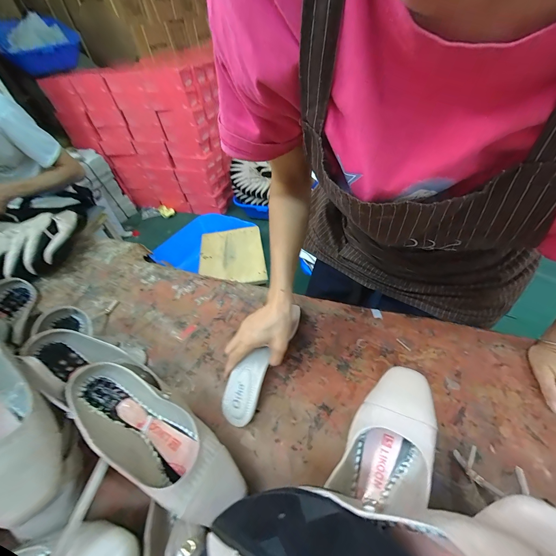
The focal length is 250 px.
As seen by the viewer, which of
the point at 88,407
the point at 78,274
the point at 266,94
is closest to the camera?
the point at 266,94

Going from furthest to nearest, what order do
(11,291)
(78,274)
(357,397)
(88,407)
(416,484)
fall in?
(78,274), (11,291), (357,397), (88,407), (416,484)

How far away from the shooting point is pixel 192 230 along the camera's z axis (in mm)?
1712

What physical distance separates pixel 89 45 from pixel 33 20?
1.281 ft

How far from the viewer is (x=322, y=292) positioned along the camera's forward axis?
2.008 feet

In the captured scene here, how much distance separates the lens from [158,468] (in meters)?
0.303

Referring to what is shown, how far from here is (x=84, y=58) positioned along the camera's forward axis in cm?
167.5

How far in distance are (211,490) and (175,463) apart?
62mm

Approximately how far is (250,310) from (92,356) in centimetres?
27.2

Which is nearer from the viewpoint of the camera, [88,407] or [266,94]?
[266,94]

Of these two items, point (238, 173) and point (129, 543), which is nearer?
point (129, 543)

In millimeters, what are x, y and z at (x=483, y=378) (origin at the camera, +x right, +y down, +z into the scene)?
(326, 158, 404)

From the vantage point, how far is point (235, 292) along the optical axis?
22.17 inches

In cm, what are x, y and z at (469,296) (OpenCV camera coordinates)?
(34.4, 3.3, 45.9)

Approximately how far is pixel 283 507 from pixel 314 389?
0.215 metres

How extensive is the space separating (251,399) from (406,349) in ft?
0.914

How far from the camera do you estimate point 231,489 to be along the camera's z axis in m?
0.292

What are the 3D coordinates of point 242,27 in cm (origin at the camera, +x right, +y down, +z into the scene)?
(-2.7, -18.6, 18.9)

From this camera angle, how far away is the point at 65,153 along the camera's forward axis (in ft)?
3.281

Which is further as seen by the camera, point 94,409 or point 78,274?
point 78,274

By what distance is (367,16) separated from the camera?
0.151 meters

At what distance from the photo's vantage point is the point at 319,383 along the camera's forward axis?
1.382 ft

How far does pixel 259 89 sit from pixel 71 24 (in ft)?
8.023
